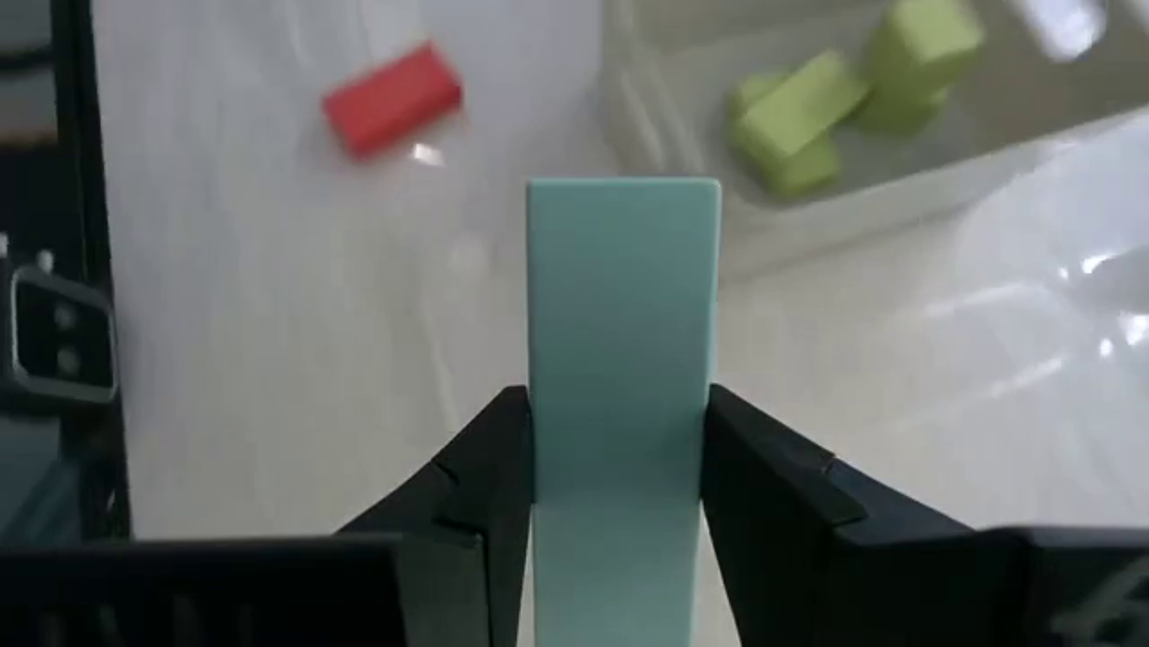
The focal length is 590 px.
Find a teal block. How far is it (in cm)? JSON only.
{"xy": [620, 232], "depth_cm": 9.1}
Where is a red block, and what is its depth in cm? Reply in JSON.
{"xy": [401, 97], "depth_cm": 27.1}
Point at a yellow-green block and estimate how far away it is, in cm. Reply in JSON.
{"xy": [927, 42], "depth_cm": 23.6}
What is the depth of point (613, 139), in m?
0.283
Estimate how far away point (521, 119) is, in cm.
28.7
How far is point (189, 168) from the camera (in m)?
0.271
